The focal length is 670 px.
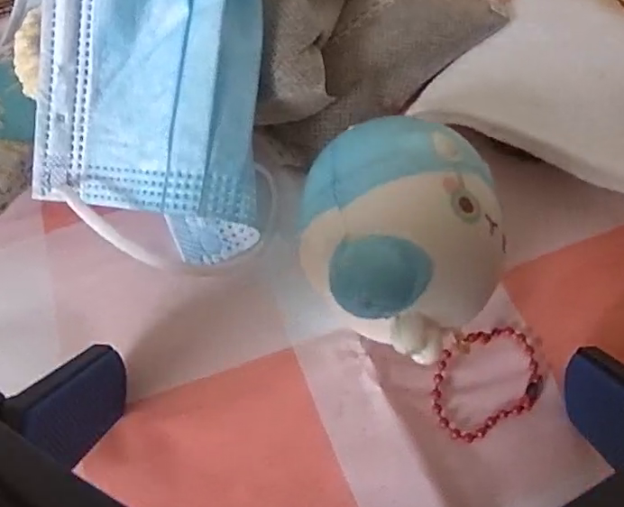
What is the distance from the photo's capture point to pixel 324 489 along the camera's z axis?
0.138 meters

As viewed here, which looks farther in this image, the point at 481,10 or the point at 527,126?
the point at 481,10

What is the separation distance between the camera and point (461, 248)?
127 mm

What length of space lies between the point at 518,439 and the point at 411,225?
5.7 cm

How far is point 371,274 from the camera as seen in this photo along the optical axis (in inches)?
4.89

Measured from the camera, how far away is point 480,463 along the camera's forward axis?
139 millimetres

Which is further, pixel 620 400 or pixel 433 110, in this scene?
pixel 433 110

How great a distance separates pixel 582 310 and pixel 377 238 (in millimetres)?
66

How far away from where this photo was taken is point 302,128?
18.3 centimetres

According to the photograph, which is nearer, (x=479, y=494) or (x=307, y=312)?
(x=479, y=494)

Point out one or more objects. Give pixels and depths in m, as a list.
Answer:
- blue plush toy [399,221]: 0.125 m
- blue face mask [147,41]: 0.162 m
- checked table [210,456]: 0.143 m
- grey pouches [363,50]: 0.187 m

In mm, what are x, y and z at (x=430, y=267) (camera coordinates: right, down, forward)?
(22, 3, 125)

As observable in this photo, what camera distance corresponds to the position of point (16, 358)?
0.158 meters

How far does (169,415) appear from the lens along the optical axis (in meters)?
0.149

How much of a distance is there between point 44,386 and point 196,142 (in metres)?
0.070

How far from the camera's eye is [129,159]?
0.539 ft

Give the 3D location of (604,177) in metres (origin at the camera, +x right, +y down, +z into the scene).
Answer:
(0.075, -0.019, 0.162)

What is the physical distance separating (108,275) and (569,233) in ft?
0.401
